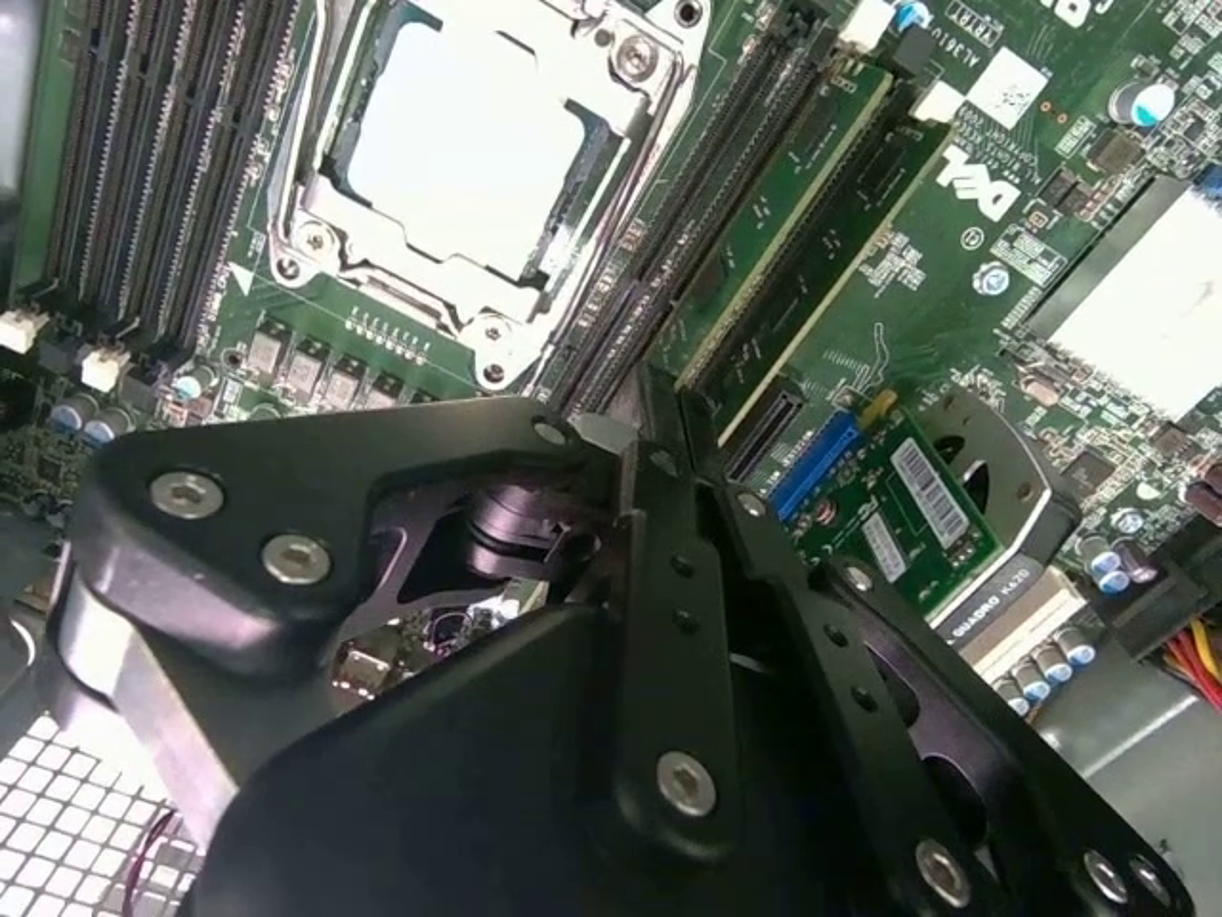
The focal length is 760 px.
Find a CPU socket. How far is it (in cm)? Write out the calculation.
Location: (485, 151)
Edge pixels: (336, 59), (629, 211)
Span in pixels = sqrt((629 - 336)^2 + (211 - 59)^2) = 330 px
Actual span ≈ 6.9 cm
Distance from the camera = focal length * actual span / span in pixels = 760 * 6.9 / 330 = 15.9 cm
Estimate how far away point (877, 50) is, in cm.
14.8
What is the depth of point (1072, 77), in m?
0.16
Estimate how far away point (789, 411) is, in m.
0.19
